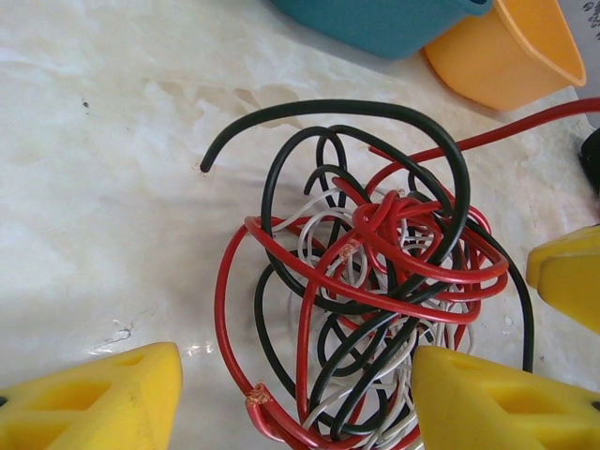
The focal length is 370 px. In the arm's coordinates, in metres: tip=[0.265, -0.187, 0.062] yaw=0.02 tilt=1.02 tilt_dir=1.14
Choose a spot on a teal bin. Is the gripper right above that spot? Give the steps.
Teal bin: pixel (390, 28)
Where the gripper would land: (215, 370)
Error right in the picture ≈ 0.074 m
Error up in the picture ≈ 0.192 m
Picture right, in the arm's axes = (cos(yaw), sin(yaw)) = (cos(0.02), sin(0.02)) = (1.000, 0.020)
Picture up, in the arm's axes = (-sin(yaw), cos(yaw)) = (-0.020, 1.000)
Move = error right × picture right + error up × picture up = 0.074 × (1.000, 0.020) + 0.192 × (-0.020, 1.000) = (0.070, 0.193) m
Goal = tip + move = (0.265, -0.187) + (0.070, 0.193) = (0.335, 0.006) m
Length of the move = √(0.070² + 0.193²) = 0.205 m
Lined up (within 0.02 m)? 0.205 ≥ 0.02, so no
